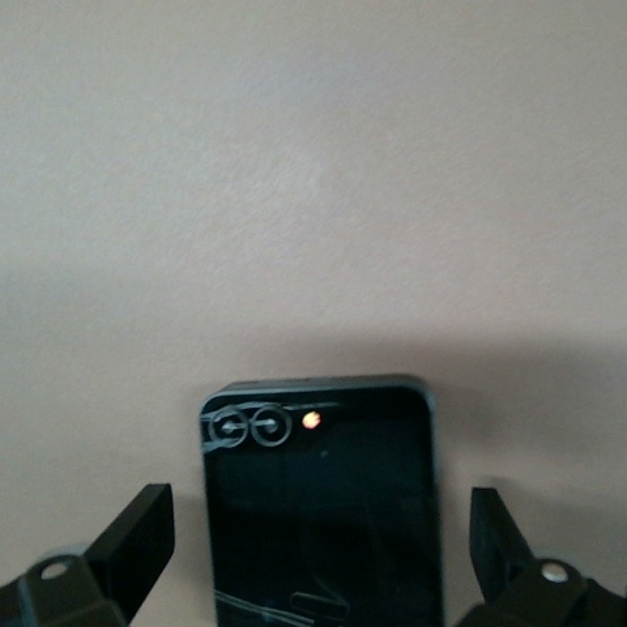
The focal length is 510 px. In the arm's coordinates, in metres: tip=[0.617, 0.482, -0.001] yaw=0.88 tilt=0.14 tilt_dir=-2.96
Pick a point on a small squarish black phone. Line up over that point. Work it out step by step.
Small squarish black phone: at (321, 503)
Where the gripper would land: (326, 499)
Offset right in the image ≈ 0.001 m
Offset up in the image ≈ 0.003 m
Image right, in the arm's axes = (cos(yaw), sin(yaw)) = (cos(0.88), sin(0.88)) = (0.637, 0.771)
Image up, in the arm's axes = (-sin(yaw), cos(yaw)) = (-0.771, 0.637)
Move = offset right × image right + offset up × image up = 0.001 × (0.637, 0.771) + 0.003 × (-0.771, 0.637) = (-0.002, 0.003) m
Target = tip + move = (0.617, 0.482) + (-0.002, 0.003) = (0.615, 0.485) m
Length of the move = √((-0.002)² + 0.003²) = 0.004 m
Already lined up (within 0.02 m)? 0.004 < 0.02, so yes
